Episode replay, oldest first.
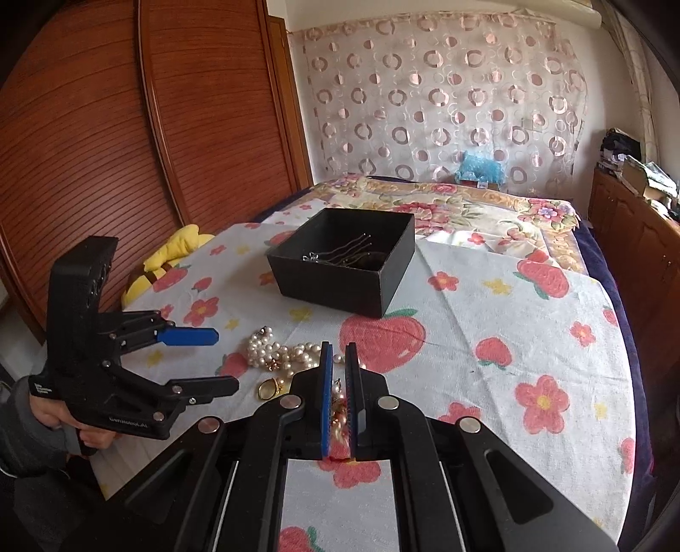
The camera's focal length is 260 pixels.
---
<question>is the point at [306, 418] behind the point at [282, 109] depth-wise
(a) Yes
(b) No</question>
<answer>b</answer>
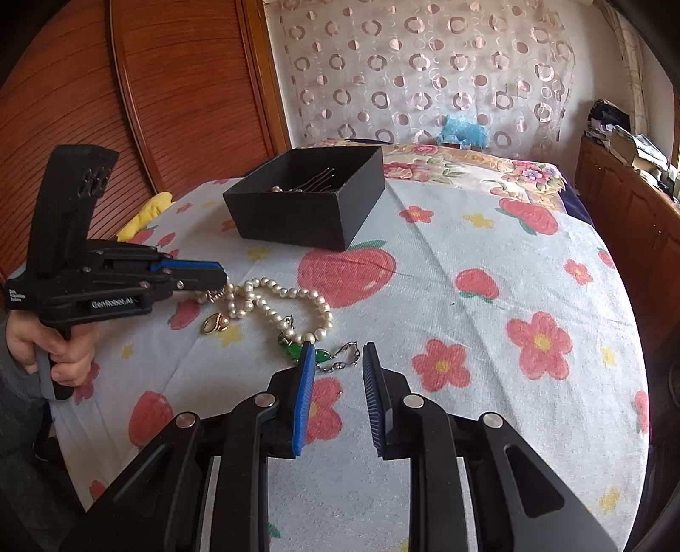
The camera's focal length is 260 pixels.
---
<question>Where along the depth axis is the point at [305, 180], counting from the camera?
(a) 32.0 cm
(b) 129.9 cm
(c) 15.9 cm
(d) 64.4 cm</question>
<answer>a</answer>
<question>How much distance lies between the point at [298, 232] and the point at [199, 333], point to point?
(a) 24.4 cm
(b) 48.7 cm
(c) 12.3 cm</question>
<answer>c</answer>
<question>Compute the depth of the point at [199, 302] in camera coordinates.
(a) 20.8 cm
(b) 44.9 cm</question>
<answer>a</answer>
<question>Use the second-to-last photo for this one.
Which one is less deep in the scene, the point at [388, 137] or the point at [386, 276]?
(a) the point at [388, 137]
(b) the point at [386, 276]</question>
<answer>b</answer>
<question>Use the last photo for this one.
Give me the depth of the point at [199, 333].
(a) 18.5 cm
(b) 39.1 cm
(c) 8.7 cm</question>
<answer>a</answer>
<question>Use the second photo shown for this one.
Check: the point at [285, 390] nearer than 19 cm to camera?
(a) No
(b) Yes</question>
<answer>b</answer>
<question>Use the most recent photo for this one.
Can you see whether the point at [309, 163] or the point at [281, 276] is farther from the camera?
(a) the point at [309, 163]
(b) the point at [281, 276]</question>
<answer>a</answer>
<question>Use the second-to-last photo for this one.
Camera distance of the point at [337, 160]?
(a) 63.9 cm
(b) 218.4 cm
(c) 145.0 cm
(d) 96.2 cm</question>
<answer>b</answer>
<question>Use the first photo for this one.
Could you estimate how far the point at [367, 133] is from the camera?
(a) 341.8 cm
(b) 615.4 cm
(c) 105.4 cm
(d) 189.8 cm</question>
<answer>d</answer>
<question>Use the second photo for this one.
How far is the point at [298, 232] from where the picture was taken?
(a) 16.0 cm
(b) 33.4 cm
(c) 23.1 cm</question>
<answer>c</answer>
